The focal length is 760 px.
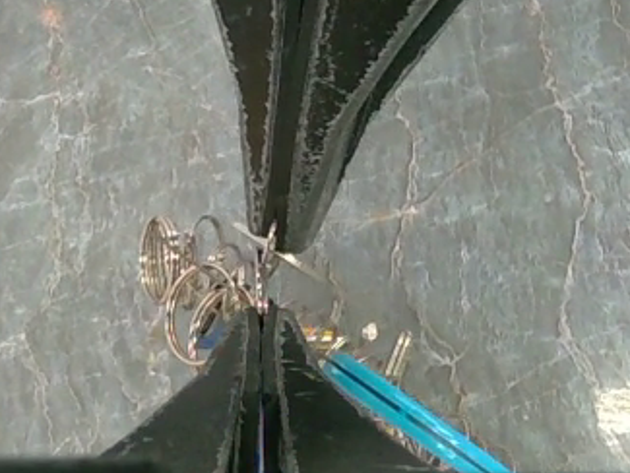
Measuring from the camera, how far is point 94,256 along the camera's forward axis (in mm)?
376

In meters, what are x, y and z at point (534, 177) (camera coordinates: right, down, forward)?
(0.092, -0.025, 0.327)

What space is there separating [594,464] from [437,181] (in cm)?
13.1

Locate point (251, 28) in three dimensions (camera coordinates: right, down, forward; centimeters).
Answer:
(-0.9, -3.0, 10.8)

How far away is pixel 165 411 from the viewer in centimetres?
9.5

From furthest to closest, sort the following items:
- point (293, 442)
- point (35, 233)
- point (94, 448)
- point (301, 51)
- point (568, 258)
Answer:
1. point (35, 233)
2. point (94, 448)
3. point (568, 258)
4. point (301, 51)
5. point (293, 442)

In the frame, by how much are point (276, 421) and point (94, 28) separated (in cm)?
39.6

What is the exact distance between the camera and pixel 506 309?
12.12 inches

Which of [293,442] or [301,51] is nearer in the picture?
[293,442]

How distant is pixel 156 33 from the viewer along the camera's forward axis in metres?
0.42

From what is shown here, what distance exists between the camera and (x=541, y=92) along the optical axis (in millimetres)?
341

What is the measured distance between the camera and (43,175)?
0.41 meters

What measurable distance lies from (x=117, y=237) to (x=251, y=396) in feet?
0.95

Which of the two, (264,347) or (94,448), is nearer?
(264,347)

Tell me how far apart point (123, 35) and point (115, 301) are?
0.536ft

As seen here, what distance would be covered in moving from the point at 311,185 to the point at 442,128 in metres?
0.23

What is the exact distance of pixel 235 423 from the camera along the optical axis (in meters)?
0.09

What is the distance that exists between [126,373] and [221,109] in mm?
141

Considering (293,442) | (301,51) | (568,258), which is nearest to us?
(293,442)

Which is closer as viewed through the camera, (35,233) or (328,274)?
(328,274)

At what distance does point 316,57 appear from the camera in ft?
0.35

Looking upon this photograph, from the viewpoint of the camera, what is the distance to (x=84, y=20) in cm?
44.6

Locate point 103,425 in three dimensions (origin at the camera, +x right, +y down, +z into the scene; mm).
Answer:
(-95, 85, 338)
